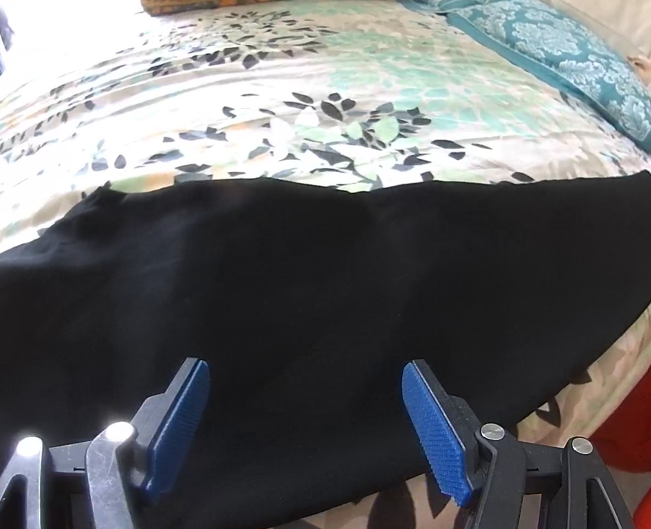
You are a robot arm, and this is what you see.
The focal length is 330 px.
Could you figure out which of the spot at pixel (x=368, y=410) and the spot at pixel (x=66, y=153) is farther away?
spot at pixel (x=66, y=153)
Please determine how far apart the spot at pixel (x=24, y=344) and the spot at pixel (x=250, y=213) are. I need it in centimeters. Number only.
18.4
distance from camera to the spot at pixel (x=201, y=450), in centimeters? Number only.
13.9
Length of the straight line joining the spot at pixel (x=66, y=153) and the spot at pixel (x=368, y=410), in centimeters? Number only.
41.8
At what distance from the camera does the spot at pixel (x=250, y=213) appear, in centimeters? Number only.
21.9
